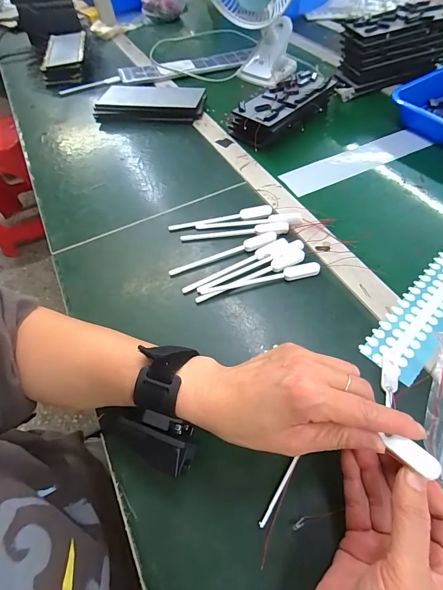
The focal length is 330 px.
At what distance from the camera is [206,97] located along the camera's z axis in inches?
26.39

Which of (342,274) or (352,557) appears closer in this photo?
(352,557)

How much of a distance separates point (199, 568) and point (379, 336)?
260mm

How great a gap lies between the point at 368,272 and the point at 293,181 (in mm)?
230

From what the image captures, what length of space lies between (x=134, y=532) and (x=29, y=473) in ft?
0.332

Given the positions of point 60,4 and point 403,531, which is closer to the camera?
point 403,531

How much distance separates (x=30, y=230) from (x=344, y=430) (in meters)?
1.551

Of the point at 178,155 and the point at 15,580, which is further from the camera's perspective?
the point at 178,155

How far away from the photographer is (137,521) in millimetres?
268

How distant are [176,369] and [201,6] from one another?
122.7cm

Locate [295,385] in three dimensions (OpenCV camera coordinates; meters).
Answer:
(0.048, 0.059, 0.206)

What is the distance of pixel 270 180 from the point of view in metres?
0.502

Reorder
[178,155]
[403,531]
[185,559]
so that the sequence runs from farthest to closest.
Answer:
1. [178,155]
2. [185,559]
3. [403,531]

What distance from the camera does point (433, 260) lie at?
1.264ft

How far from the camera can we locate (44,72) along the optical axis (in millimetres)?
757

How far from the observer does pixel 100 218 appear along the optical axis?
1.617 feet

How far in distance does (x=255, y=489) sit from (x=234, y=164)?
463 mm

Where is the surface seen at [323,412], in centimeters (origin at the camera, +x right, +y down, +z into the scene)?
(6.5, 7.4, 20.0)

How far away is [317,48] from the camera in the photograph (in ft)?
2.565

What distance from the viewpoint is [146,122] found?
635mm

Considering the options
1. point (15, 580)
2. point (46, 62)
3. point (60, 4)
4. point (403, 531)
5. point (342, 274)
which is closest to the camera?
point (403, 531)

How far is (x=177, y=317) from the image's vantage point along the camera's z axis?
0.385m

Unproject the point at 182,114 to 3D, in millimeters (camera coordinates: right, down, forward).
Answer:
(-68, -338, 622)
